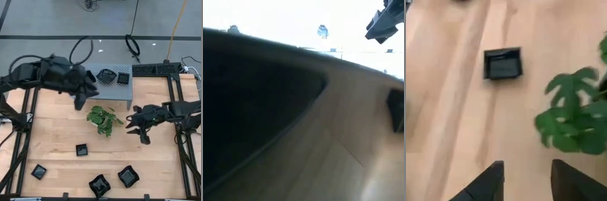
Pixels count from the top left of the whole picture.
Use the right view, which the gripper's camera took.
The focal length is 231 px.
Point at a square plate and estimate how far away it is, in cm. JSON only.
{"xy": [504, 64], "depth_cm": 37.8}
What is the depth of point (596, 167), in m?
0.287
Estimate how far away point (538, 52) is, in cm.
39.0
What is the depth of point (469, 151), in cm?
31.9
